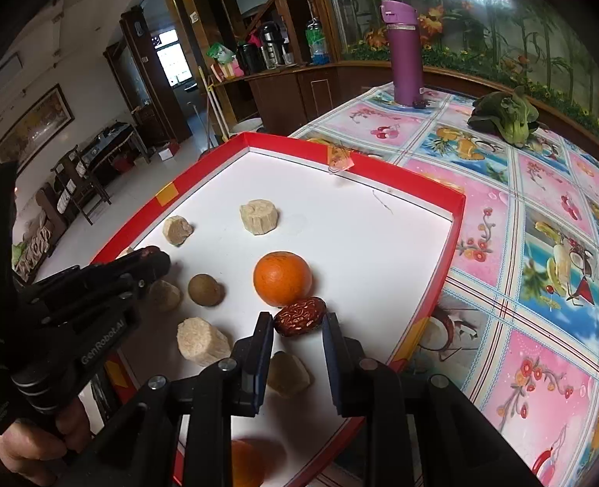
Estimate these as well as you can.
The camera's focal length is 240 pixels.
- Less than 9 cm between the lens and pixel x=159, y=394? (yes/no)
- Yes
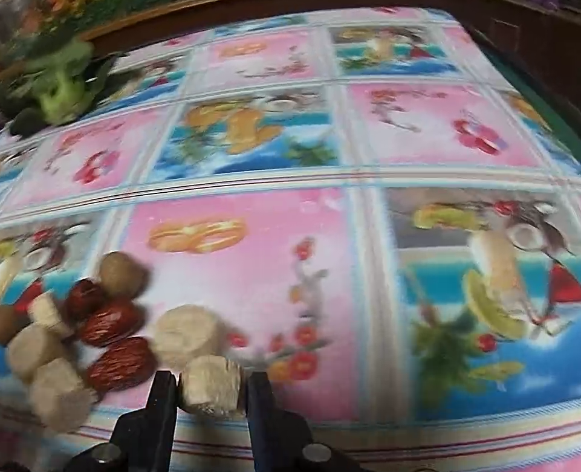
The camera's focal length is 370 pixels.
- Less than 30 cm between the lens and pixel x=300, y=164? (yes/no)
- Yes
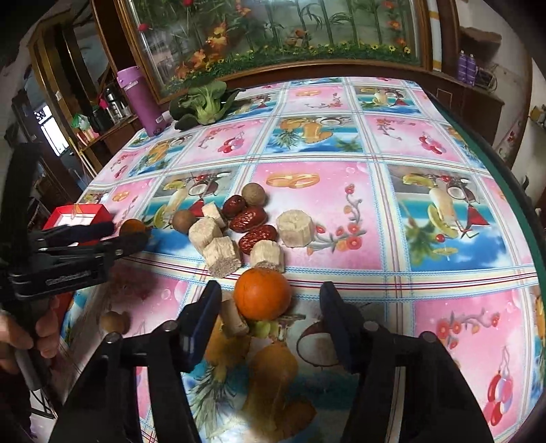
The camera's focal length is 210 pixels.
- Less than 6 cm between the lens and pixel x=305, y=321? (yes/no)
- No
